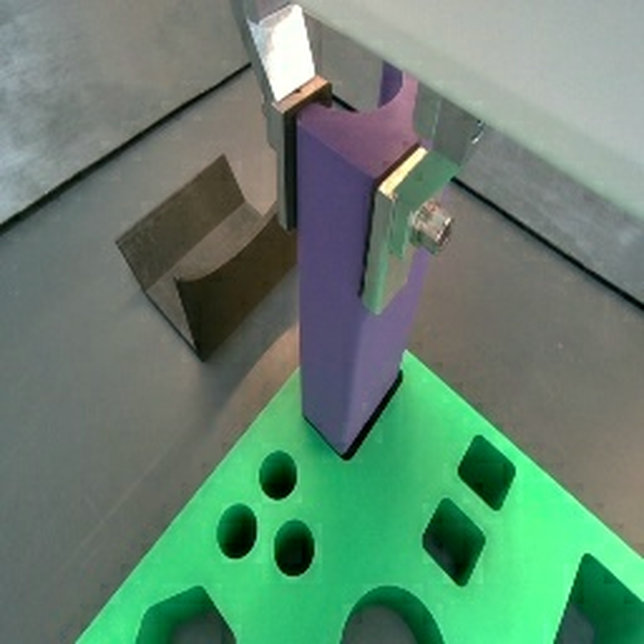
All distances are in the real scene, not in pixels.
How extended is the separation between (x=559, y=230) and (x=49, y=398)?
0.455 meters

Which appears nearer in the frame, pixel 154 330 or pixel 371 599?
pixel 371 599

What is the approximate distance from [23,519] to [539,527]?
0.320 metres

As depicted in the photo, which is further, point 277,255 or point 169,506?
point 277,255

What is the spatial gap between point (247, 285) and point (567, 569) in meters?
0.249

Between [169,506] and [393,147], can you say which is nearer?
[393,147]

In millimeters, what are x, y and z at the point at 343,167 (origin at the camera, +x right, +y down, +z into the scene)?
(9, -36, 118)

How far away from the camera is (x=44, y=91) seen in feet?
1.257

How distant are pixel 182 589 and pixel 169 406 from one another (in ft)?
0.402

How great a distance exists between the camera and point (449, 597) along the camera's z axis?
0.197 m

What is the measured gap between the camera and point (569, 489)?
0.895 ft

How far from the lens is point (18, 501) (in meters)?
0.264

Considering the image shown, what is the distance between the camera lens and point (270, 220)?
0.305 metres

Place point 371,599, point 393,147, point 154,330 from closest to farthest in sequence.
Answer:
point 393,147
point 371,599
point 154,330

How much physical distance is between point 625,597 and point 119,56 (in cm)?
54.0

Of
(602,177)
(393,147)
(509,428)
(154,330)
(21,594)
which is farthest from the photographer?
(154,330)

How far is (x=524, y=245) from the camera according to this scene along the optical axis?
377 millimetres

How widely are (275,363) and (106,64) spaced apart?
31.5 cm

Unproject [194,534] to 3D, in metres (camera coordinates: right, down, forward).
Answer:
(-0.064, 0.084, 0.209)

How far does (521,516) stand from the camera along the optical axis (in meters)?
0.215

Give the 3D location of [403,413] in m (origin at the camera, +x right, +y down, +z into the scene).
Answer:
(0.055, 0.041, 0.243)

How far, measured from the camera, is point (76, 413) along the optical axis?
0.294 m

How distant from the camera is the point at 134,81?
43.8 cm
